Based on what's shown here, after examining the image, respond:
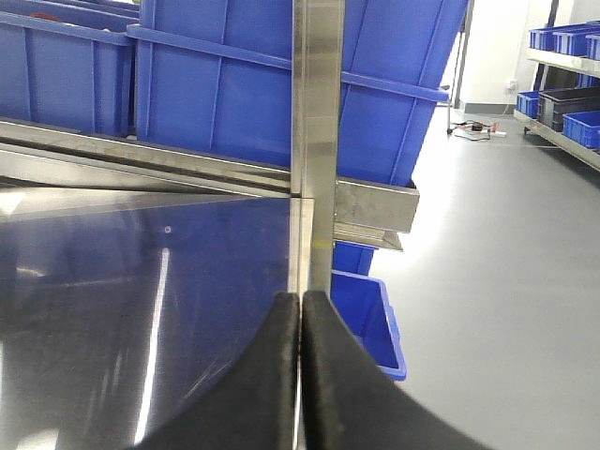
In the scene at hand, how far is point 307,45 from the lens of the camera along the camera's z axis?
0.581 m

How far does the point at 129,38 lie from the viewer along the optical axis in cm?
68.0

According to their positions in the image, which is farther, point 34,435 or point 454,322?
point 454,322

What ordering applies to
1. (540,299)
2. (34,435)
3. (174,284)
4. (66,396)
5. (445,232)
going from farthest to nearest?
(445,232) > (540,299) > (174,284) > (66,396) > (34,435)

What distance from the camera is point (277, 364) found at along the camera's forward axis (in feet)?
0.269

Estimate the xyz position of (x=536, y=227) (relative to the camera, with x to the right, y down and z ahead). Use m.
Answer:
(1.252, 0.091, 2.471)

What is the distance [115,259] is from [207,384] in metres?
0.212

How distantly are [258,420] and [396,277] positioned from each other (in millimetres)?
1977

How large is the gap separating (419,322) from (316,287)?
1111 mm

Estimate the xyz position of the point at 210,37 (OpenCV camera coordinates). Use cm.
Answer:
(-12.9, -25.1, 67.6)

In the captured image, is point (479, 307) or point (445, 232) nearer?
point (479, 307)

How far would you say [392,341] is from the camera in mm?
1045

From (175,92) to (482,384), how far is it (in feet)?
4.092

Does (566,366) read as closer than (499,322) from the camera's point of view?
Yes

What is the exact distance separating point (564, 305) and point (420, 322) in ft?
1.988

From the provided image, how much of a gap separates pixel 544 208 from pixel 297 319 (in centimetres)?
296.6

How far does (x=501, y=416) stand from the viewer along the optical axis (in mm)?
1306

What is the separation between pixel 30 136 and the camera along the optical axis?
69.9 cm

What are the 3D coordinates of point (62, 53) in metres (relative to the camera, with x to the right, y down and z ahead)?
(-0.347, -0.229, 0.687)

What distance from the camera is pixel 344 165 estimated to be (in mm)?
732

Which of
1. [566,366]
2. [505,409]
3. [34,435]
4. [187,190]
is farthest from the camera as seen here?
[566,366]

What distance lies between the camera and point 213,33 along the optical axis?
0.674 metres

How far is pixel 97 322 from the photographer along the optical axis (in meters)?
0.385
